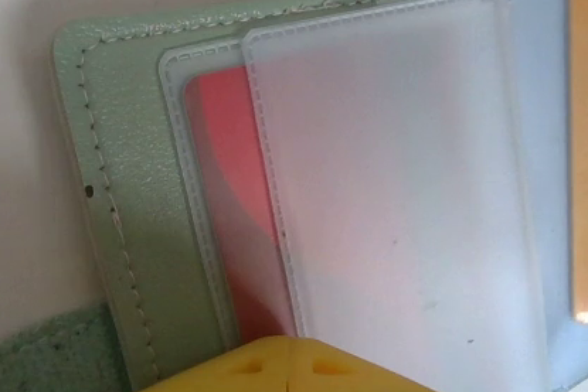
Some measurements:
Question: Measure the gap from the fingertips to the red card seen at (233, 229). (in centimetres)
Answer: About 2.6 cm.

